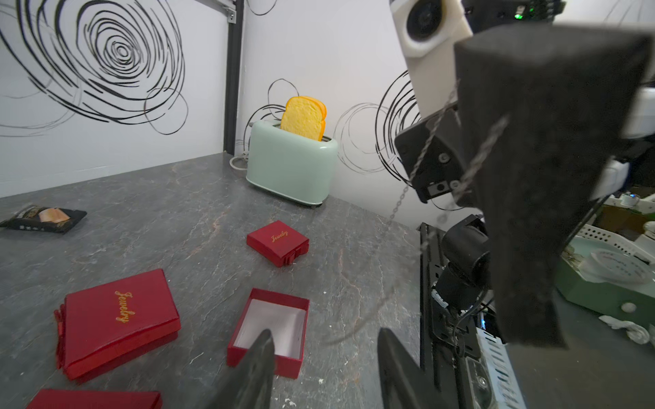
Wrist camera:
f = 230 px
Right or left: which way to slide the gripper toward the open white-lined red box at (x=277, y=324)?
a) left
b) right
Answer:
a
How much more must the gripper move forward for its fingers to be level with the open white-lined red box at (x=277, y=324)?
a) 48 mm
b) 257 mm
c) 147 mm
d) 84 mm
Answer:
c
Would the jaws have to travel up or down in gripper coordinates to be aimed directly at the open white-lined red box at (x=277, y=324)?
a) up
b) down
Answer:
b
